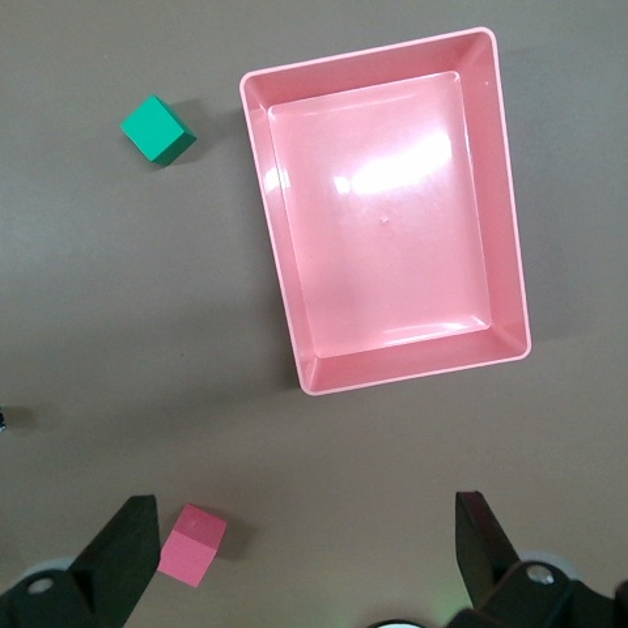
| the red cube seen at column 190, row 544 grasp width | 6 cm |
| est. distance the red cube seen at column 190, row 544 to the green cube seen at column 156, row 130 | 48 cm |
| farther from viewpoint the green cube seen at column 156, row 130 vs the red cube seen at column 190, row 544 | The red cube |
